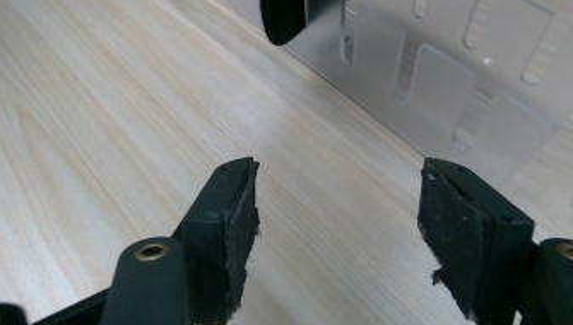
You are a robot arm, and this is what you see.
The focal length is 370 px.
Input: The spot at pixel (67, 26): less than 60 cm from camera? Return a boolean.
Output: True
Input: Judging from the image, how far is the spot at pixel (33, 130) from the spot at pixel (79, 134)?
Output: 2.9 cm.
Input: Give me the depth of the spot at pixel (33, 130).
Output: 22.7 cm.
Input: distance from camera to the spot at pixel (79, 134)?
Output: 22.5 cm.
Input: As seen in the photo, which lies farther from the camera: the spot at pixel (230, 125) or the spot at pixel (260, 211)?
Output: The spot at pixel (230, 125).
Input: farther from camera: the spot at pixel (486, 274) or the spot at pixel (330, 192)?
Output: The spot at pixel (330, 192).
Input: How much distance lies between the spot at pixel (260, 211) and the spot at pixel (486, 274), point to point?
Output: 13.4 cm.
